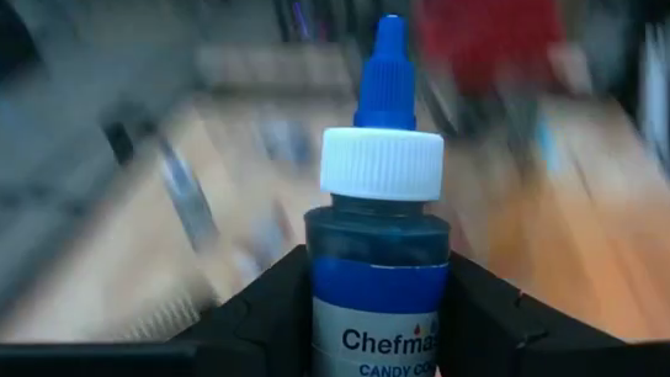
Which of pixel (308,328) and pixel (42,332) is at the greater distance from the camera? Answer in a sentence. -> From the camera's viewpoint, the farther of pixel (308,328) and pixel (42,332) is pixel (42,332).
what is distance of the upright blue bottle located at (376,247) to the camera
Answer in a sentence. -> As far as I can tell, the upright blue bottle located at (376,247) is 7.5 centimetres from the camera.
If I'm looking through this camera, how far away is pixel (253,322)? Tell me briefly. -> In camera coordinates, pixel (253,322) has a depth of 6.3 centimetres.
